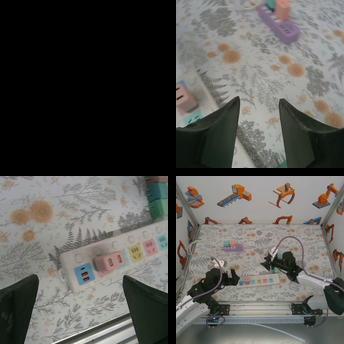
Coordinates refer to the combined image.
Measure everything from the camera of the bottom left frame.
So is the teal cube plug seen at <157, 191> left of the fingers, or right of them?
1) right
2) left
1
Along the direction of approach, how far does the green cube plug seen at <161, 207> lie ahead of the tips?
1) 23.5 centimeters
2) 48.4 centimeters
1
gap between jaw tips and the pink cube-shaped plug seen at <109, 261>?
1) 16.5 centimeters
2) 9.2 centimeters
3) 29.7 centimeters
2
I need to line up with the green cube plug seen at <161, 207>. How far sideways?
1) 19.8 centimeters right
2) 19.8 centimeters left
1
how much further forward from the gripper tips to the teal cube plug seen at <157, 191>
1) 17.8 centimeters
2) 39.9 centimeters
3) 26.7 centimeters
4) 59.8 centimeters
3
